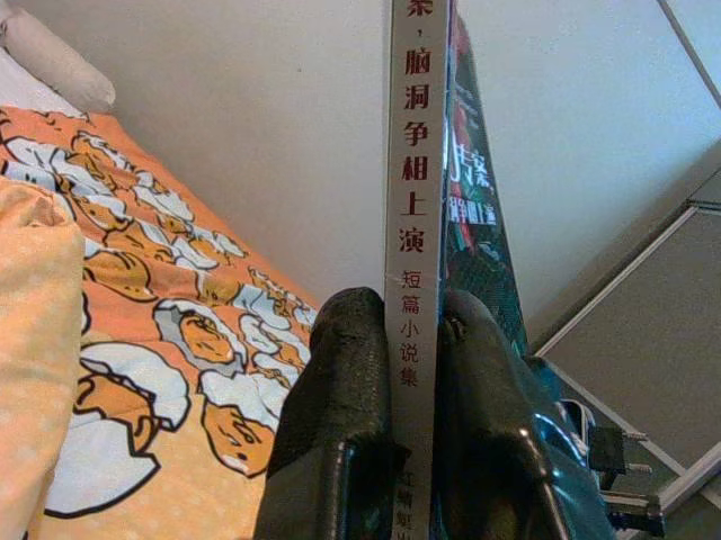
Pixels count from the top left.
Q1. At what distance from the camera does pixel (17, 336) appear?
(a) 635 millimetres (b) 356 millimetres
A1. (b) 356 millimetres

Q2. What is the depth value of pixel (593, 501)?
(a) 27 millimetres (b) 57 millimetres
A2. (b) 57 millimetres

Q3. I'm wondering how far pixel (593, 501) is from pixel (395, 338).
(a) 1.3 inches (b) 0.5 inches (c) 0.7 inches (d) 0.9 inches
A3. (a) 1.3 inches

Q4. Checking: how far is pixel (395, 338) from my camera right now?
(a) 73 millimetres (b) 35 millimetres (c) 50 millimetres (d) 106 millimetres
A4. (a) 73 millimetres

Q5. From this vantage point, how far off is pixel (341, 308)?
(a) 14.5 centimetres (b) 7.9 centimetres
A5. (b) 7.9 centimetres

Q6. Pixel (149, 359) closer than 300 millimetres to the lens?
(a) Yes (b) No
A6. (b) No

